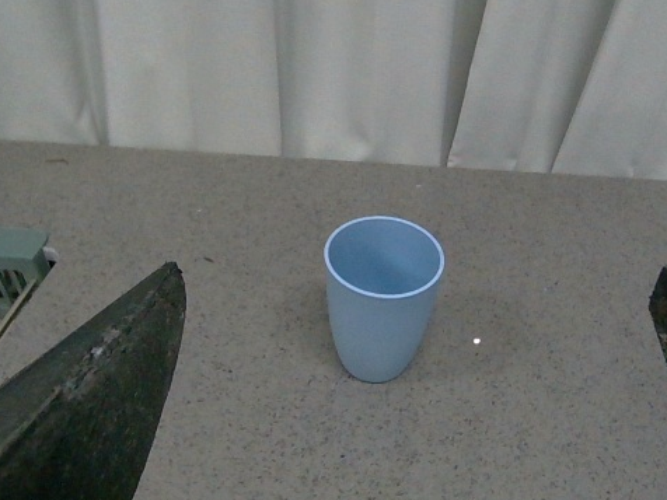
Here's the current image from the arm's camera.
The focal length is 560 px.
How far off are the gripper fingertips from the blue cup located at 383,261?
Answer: About 12.5 inches from the blue cup located at 383,261.
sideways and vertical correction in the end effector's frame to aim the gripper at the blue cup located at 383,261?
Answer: To center the blue cup located at 383,261 on the tool axis, the gripper moves 0.3 inches to the right and 7.5 inches down.
